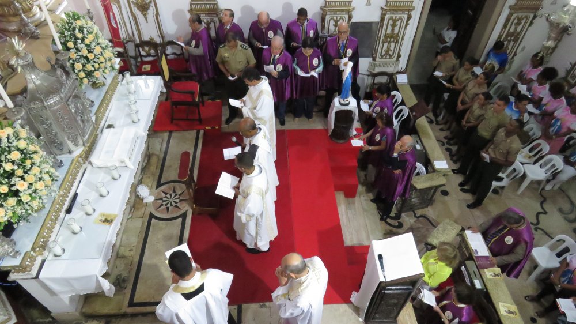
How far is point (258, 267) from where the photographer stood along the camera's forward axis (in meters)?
4.64

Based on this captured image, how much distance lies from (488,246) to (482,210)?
1873 millimetres

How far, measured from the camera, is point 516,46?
765 cm

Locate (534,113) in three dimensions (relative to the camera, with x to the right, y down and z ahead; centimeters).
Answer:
(464, -91, 679)

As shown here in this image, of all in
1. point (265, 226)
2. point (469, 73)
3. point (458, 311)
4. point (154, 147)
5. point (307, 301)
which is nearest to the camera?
point (307, 301)

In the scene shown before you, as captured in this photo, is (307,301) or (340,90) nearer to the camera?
(307,301)

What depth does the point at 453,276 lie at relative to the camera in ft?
15.4

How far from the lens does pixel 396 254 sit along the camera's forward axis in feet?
11.8

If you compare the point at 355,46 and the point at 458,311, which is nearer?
the point at 458,311

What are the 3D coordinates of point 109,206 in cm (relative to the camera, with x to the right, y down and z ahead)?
(-197, 49, 395)

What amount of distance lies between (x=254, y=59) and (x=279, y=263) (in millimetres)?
3607

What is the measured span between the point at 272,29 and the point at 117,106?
3.09 m

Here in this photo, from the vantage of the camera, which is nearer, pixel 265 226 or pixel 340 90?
pixel 265 226

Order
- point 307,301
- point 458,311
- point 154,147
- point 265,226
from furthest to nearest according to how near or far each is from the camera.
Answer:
point 154,147 → point 265,226 → point 458,311 → point 307,301

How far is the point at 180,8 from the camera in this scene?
6.70 metres

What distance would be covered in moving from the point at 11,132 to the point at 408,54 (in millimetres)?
7076

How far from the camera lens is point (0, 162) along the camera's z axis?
9.95ft

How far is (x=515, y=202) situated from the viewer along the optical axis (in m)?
6.38

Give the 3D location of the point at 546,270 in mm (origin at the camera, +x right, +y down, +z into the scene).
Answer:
(3635, 1520, 5062)

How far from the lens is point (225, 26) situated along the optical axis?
6410mm

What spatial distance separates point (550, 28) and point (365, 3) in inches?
145

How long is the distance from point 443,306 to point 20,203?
4.29m

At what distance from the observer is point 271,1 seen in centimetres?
669
